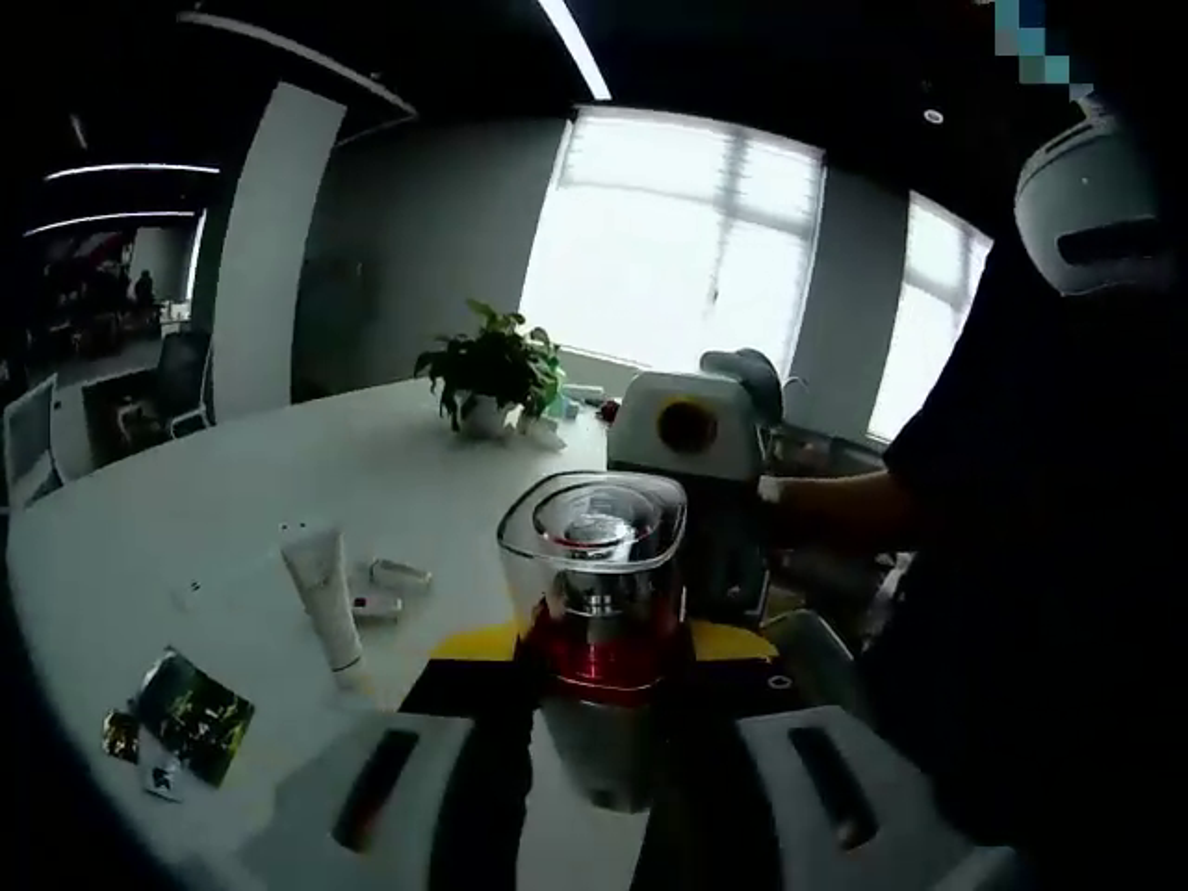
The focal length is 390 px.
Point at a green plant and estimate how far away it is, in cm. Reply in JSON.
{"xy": [509, 366], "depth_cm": 96.8}
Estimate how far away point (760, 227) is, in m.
2.03
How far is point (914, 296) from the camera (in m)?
1.81
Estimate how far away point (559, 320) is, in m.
2.47
